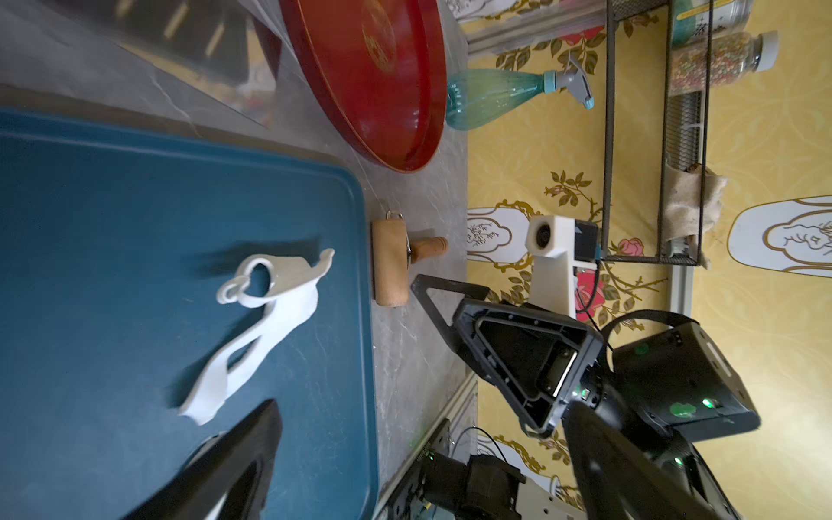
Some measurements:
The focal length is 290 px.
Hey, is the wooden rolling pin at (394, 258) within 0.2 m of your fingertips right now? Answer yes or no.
no
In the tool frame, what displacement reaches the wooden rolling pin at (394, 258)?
0.027 m to the left, 0.069 m down and 0.231 m forward
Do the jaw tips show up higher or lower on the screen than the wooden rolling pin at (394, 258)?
lower
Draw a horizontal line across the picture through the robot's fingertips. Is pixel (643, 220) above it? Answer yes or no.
yes
